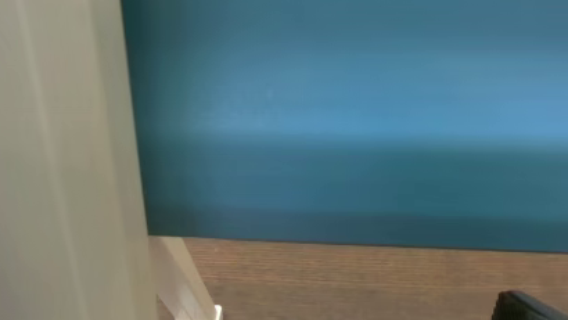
Give the depth of the point at column 302, row 209 relative to the camera. Roughly is fine. Don't use digits. Seven centimetres
How far back from the lens is the point at column 173, row 191? Roughly is fine. Don't use digits. Seven centimetres
What distance is the point at column 179, row 7 from the camera at? Roughly is fine. Don't use digits. Six centimetres
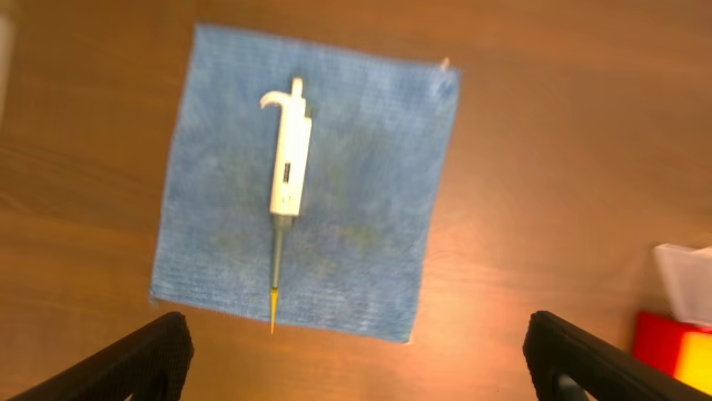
Give the depth of the point at column 476, row 76 relative to the camera. Roughly is fine. Don't use digits. Forty centimetres
How far back from the lens is the point at column 654, row 130? Roughly is fine. Don't use digits. Forty-one centimetres
What distance is the point at column 224, row 233 from the camera at? Roughly is fine. Don't use digits. Thirty-nine centimetres
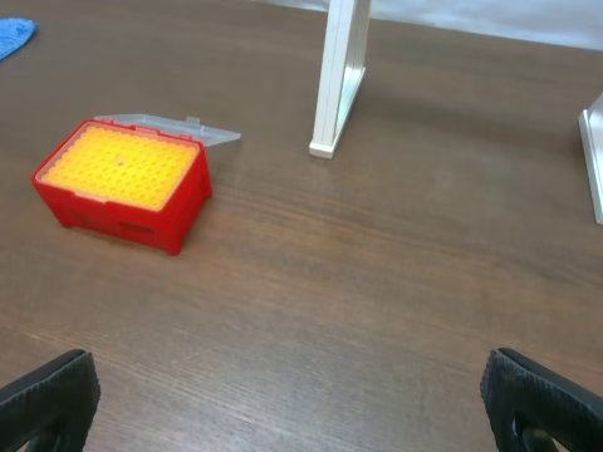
Give the depth of the point at column 190, row 338 relative to the camera. Roughly is fine. Don't use digits. Thirty-one centimetres
How far back from the lens is the point at column 535, row 52? Roughly is fine. Don't use digits. Fifty-seven centimetres
What distance is the point at column 305, row 378 from the camera at? Roughly is fine. Don't use digits. Twenty-nine centimetres
